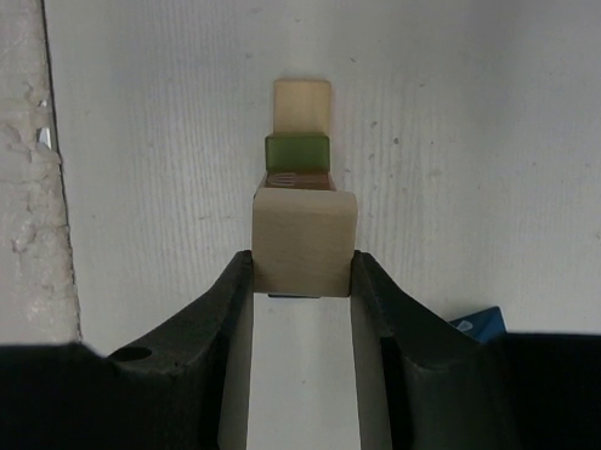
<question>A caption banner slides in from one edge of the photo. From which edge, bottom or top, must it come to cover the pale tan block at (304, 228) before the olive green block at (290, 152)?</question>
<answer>Bottom</answer>
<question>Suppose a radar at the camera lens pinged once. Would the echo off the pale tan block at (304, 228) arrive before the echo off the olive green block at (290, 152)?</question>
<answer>Yes</answer>
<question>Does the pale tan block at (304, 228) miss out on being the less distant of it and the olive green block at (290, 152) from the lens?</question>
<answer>No</answer>
